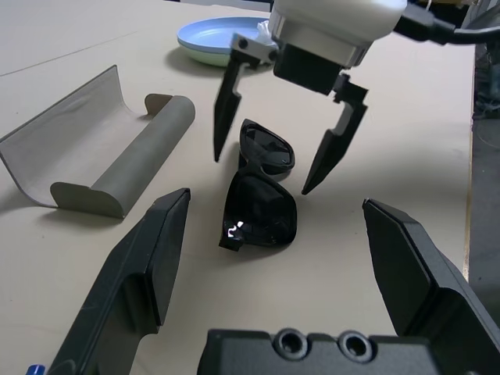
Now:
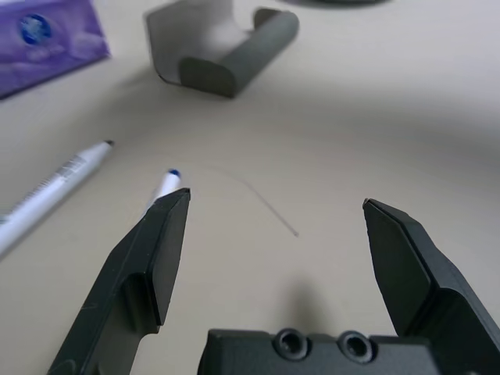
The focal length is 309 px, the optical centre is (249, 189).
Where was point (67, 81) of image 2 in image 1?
out of view
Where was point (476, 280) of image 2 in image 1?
out of view
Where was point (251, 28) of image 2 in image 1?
[146, 114]
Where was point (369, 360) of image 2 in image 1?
on the gripper
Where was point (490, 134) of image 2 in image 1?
hidden
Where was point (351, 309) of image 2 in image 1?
out of view
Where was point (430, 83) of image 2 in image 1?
hidden
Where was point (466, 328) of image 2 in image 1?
on the gripper
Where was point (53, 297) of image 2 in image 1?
out of view
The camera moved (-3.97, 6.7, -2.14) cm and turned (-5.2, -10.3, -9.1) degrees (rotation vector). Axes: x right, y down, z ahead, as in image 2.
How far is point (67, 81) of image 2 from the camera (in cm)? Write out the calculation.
Match in image 1: out of view, so can't triangulate
Depth: about 29.1 cm
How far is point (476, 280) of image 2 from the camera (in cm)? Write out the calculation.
Match in image 1: out of view, so can't triangulate
Depth: about 15.3 cm
